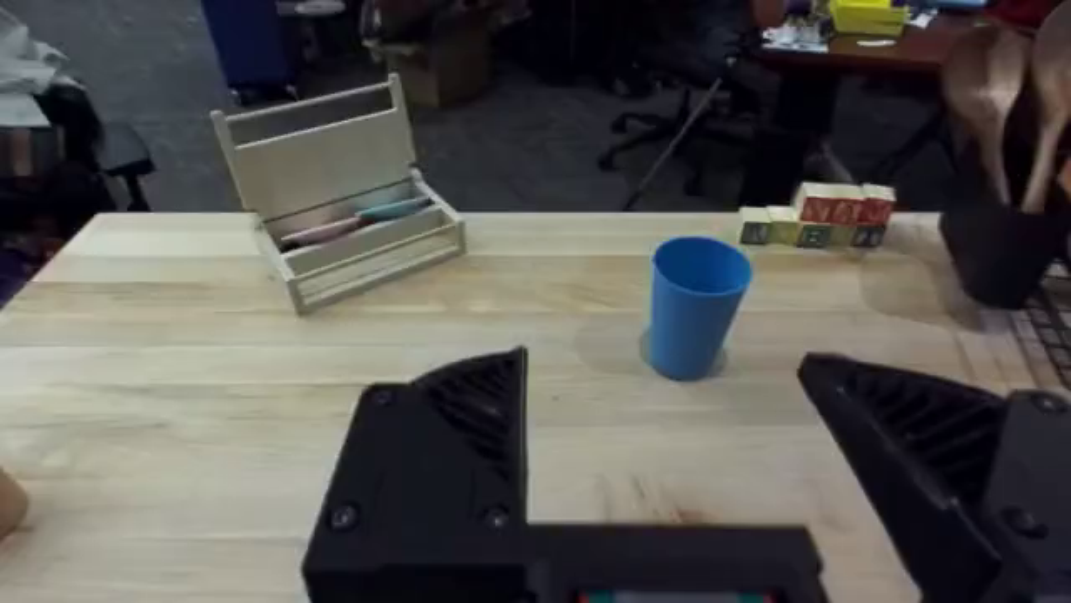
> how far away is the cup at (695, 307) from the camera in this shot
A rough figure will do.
45 cm
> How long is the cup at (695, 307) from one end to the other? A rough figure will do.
12 cm
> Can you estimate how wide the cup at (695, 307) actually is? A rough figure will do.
7 cm
